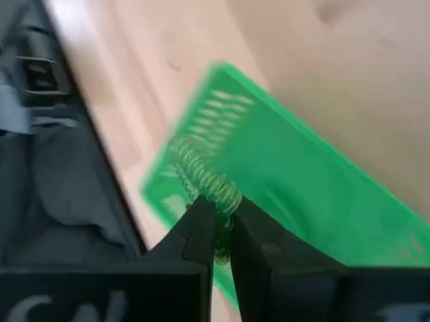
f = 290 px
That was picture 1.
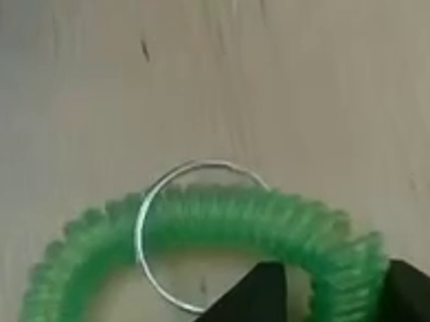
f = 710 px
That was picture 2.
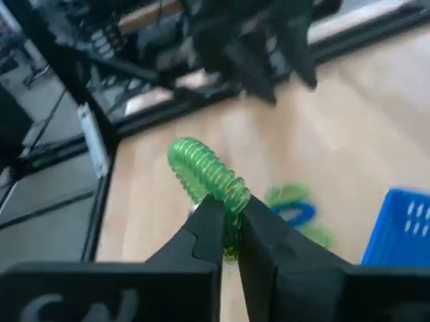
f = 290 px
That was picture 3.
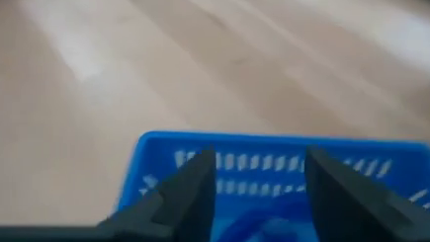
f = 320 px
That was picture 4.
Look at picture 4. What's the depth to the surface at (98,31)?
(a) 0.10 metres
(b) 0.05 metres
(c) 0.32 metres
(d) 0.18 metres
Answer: (c) 0.32 metres
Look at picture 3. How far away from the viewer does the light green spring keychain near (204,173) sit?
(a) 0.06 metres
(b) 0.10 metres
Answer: (b) 0.10 metres
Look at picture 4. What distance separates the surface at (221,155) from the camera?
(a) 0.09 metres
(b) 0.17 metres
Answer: (b) 0.17 metres
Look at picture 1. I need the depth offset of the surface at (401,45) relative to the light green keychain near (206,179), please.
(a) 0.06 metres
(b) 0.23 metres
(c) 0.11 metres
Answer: (a) 0.06 metres
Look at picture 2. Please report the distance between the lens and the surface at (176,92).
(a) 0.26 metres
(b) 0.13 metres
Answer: (b) 0.13 metres
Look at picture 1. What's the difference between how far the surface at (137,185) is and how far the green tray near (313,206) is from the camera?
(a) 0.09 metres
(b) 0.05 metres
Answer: (a) 0.09 metres
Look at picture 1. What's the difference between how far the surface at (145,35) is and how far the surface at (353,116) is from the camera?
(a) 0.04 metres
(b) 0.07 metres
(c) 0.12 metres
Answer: (b) 0.07 metres
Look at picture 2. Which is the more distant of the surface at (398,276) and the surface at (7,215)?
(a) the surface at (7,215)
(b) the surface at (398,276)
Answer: (a) the surface at (7,215)
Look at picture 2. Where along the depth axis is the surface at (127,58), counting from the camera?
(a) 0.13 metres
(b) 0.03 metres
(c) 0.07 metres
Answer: (a) 0.13 metres
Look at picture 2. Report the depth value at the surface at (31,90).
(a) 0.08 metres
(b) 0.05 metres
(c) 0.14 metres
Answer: (c) 0.14 metres
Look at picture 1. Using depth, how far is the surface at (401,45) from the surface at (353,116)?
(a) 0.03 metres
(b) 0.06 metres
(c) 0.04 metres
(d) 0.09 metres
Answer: (c) 0.04 metres
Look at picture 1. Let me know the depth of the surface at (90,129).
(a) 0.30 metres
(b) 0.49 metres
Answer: (a) 0.30 metres
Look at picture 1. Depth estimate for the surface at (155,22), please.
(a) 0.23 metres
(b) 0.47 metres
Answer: (a) 0.23 metres
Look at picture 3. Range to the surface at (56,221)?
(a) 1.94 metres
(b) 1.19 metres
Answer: (a) 1.94 metres
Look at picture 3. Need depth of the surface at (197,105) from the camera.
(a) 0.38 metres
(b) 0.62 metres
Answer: (b) 0.62 metres
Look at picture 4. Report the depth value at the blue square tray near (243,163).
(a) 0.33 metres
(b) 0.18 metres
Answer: (b) 0.18 metres
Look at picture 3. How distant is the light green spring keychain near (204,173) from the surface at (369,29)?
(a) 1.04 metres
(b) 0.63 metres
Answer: (b) 0.63 metres
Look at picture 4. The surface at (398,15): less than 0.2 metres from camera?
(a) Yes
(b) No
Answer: (b) No
